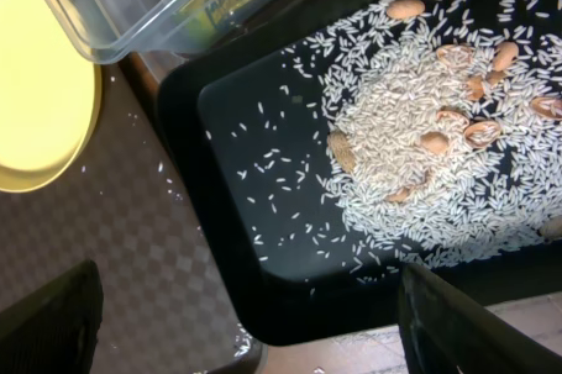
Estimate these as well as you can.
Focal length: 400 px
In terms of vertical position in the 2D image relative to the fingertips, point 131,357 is further down.
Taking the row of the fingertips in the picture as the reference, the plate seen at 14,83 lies above it.
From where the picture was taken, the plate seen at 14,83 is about 0.342 m away.
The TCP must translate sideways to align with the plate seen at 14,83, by 0.200 m to the left.
